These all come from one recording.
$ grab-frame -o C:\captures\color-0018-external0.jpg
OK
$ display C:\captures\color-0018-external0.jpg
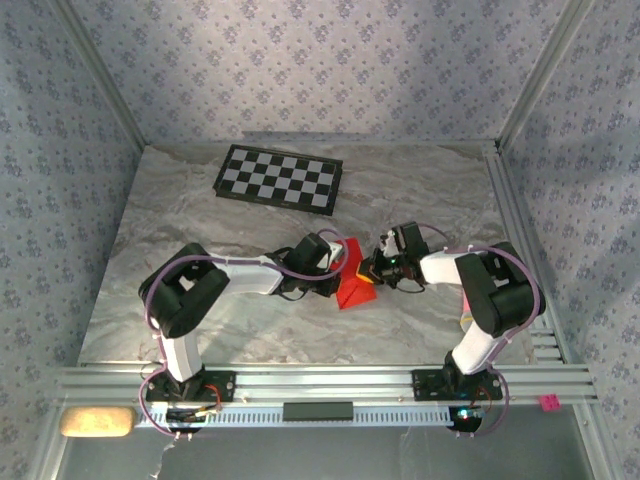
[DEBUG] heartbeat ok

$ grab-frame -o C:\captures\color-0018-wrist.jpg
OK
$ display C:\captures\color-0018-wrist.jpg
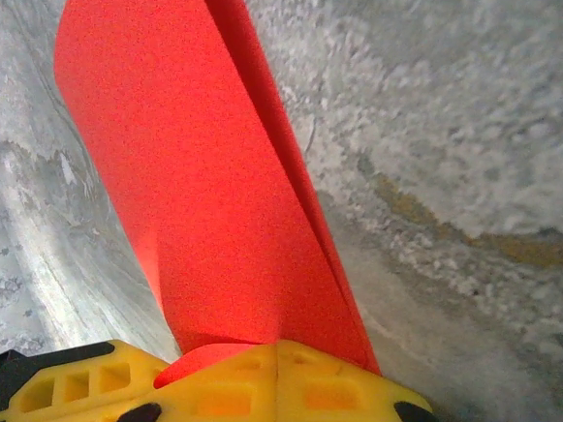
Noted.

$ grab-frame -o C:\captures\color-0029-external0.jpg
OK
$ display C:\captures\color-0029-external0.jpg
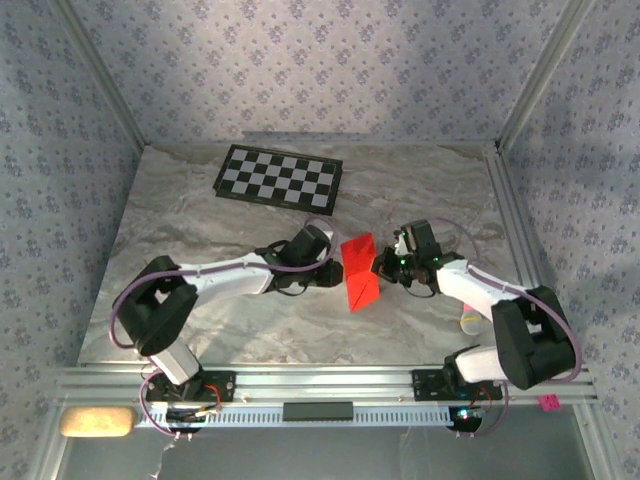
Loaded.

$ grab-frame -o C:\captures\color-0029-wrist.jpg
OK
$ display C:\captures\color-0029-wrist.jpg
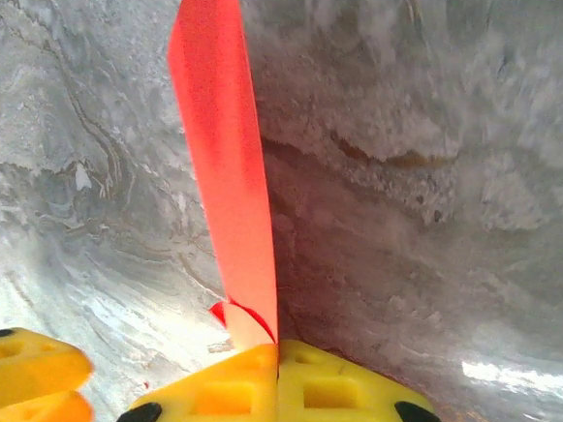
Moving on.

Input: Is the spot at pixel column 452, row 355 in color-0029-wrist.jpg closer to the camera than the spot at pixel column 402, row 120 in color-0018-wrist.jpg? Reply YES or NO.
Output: NO
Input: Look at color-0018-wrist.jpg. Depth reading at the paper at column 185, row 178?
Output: Approx. 10.3 centimetres
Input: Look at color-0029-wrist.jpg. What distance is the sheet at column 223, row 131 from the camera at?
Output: Approx. 14.5 centimetres
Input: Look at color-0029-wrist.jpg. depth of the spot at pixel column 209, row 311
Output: Approx. 18.1 centimetres
